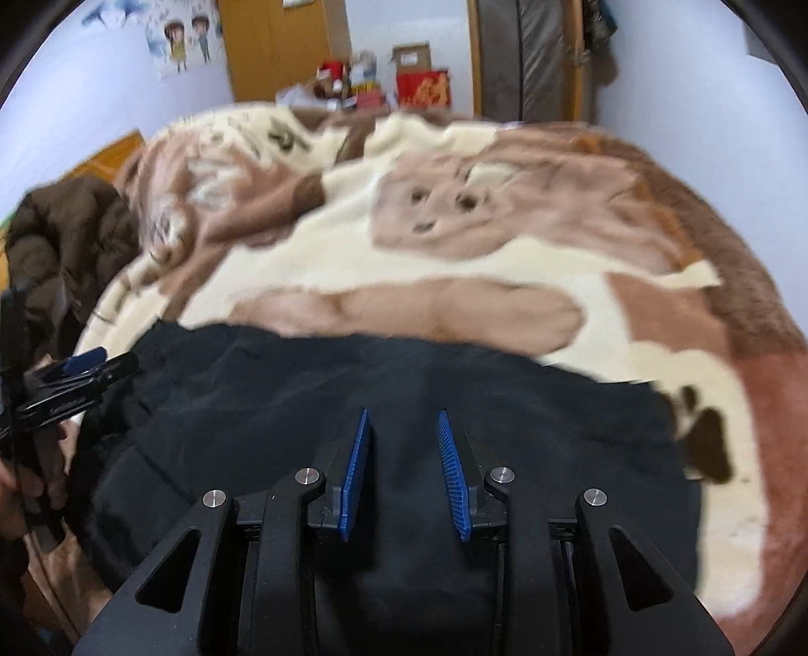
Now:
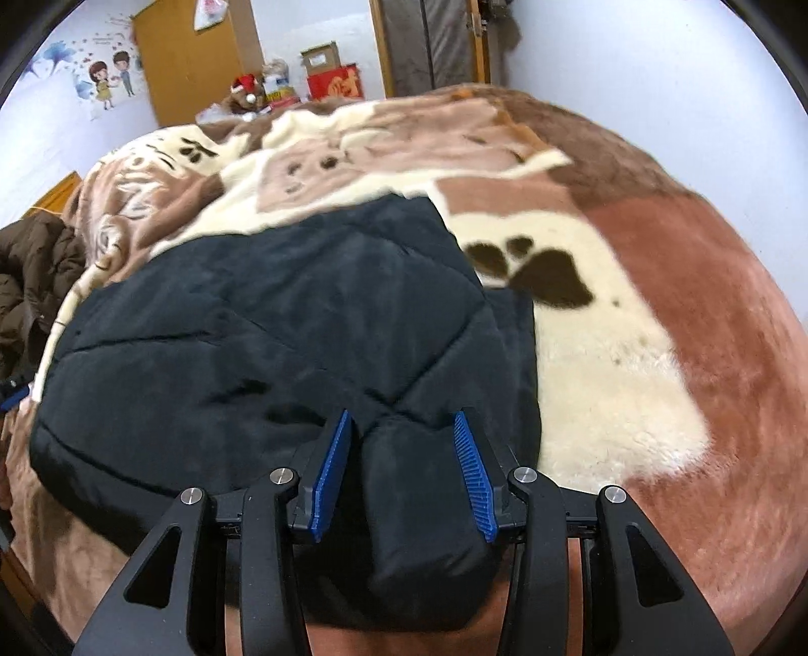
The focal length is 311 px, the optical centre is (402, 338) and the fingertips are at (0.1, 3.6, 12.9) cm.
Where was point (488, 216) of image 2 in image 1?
[662, 350]
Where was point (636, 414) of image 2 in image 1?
[731, 578]
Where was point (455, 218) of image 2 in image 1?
[635, 346]
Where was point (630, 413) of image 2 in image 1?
[728, 577]
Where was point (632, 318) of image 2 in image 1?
[751, 496]
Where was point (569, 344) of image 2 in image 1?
[710, 520]
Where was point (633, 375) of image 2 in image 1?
[738, 547]
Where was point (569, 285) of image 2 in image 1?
[719, 456]
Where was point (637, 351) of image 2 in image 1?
[746, 527]
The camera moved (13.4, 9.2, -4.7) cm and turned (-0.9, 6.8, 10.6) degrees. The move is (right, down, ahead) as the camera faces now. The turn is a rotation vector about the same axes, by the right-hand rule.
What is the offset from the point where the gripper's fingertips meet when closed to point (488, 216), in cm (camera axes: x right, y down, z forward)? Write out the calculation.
Match in image 1: (662, 350)
Lens distortion: too large to triangulate
Depth ≈ 30.1 cm
Right of the camera ≈ 9.0 cm
Down from the camera ≈ -12.8 cm
Offset = (right, down, depth) − fingertips = (9.0, -12.8, 30.1) − (0.1, 3.6, 12.9) = (8.9, -16.4, 17.2) cm
Between the fingers? no
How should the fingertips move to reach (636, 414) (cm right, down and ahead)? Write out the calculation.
Match in image 1: (731, 578)
Lens distortion: too large to triangulate
Depth ≈ 15.0 cm
Right of the camera ≈ 14.7 cm
Down from the camera ≈ 4.7 cm
Offset = (right, down, depth) − fingertips = (14.7, 4.7, 15.0) − (0.1, 3.6, 12.9) = (14.6, 1.1, 2.1) cm
Between the fingers? no
